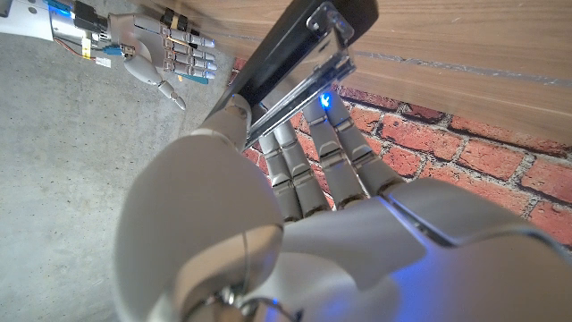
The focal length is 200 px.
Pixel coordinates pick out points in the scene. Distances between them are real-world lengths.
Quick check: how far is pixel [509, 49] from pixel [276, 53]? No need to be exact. Best guess: 24cm.
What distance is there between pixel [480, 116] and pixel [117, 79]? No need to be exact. Somewhere around 108cm.
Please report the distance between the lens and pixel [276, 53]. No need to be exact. About 10cm.
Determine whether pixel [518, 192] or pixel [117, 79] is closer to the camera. Pixel [518, 192], I think.
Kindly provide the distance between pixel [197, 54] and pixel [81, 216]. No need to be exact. 86cm or so.
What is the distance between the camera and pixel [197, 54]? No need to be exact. Roughly 46cm from the viewpoint.
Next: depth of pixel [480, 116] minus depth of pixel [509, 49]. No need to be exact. Around 21cm deeper.
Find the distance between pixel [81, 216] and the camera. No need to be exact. Its depth is about 83cm.
